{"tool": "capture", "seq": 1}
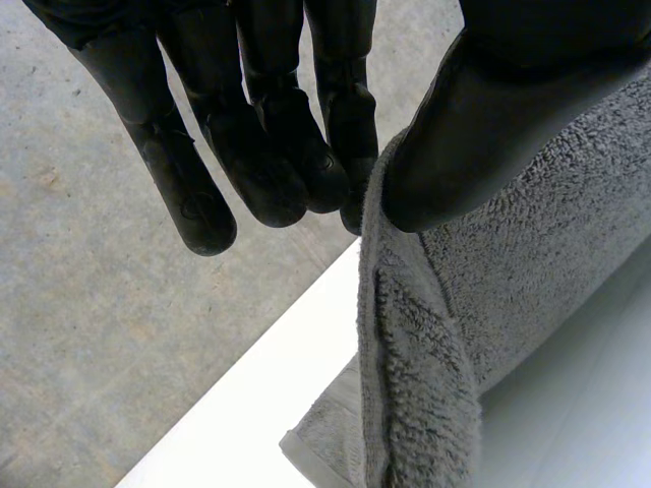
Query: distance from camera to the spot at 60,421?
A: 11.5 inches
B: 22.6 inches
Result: B
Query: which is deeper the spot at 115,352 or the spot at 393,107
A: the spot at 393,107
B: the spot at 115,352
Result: A
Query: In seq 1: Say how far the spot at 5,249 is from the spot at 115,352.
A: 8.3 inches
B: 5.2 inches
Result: A
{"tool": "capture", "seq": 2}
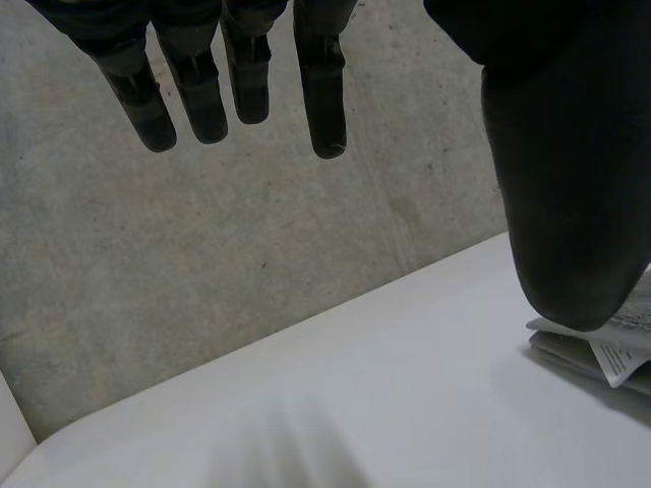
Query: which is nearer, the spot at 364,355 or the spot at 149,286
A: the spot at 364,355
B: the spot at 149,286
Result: A
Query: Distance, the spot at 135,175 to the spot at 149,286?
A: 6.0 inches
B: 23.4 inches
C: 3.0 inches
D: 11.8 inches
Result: A
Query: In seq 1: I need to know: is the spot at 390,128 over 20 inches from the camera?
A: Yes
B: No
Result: A
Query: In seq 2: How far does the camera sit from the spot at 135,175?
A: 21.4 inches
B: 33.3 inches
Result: A
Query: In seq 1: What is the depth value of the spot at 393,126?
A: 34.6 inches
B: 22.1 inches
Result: A
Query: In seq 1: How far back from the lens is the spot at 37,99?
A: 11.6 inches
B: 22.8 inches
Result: B
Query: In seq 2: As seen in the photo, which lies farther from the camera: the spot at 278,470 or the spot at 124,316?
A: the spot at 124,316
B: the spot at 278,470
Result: A
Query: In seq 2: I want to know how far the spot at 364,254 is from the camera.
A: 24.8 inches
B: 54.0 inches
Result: A
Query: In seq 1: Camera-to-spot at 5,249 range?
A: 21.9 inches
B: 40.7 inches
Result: A
